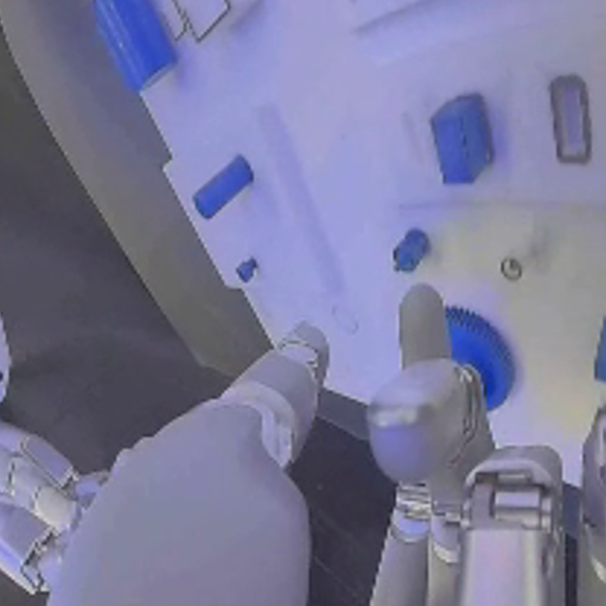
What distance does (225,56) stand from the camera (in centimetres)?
22.4

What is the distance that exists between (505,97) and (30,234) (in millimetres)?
1122

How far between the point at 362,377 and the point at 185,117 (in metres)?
0.22

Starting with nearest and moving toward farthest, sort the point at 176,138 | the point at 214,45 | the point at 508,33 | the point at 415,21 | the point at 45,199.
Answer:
the point at 508,33, the point at 415,21, the point at 214,45, the point at 176,138, the point at 45,199

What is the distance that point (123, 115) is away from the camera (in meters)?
0.37

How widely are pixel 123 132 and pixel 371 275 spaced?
30.8 centimetres

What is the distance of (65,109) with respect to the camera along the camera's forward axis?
48.2 cm

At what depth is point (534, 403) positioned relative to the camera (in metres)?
0.20

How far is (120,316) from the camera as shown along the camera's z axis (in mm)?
1144

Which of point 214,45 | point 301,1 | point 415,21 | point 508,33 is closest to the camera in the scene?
point 508,33

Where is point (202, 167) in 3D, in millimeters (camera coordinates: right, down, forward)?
(-75, -82, 291)

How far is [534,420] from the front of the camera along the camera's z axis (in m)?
0.20

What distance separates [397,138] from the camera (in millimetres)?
169

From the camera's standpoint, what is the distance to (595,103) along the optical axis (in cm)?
9.9

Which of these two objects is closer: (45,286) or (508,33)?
(508,33)

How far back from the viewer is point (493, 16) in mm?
115

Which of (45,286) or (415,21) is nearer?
(415,21)

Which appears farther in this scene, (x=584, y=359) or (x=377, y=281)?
(x=377, y=281)

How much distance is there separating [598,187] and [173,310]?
0.65m

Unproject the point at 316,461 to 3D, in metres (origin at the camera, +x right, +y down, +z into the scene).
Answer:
(0.025, 0.267, 0.796)

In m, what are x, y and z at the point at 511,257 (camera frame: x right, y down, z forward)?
(0.084, -0.018, 0.147)

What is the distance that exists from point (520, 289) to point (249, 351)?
38.4 cm

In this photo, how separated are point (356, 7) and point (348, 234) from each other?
0.11 meters
